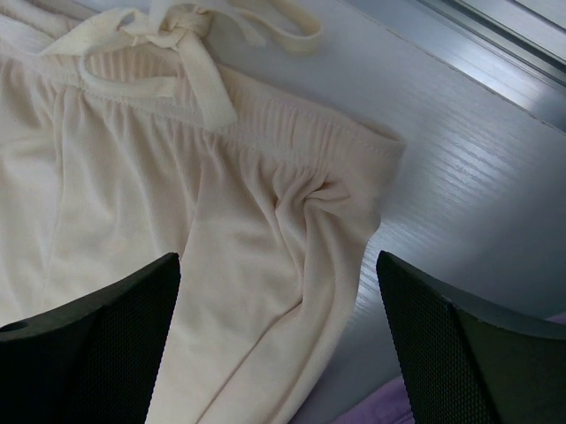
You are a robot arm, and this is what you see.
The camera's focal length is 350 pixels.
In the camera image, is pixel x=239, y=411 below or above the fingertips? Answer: In the camera image, pixel x=239, y=411 is below the fingertips.
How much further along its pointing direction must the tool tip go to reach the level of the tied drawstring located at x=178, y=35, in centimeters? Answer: The tied drawstring located at x=178, y=35 is 7.2 centimeters ahead.
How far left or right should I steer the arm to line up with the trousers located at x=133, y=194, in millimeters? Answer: I'd say 78 millimeters left.
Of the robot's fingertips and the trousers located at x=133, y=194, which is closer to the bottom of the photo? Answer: The robot's fingertips are nearer the bottom of the photo than the trousers located at x=133, y=194.
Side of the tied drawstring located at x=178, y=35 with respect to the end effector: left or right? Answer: The tied drawstring located at x=178, y=35? left.
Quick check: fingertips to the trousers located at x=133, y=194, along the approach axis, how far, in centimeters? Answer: 4.9 centimeters forward.
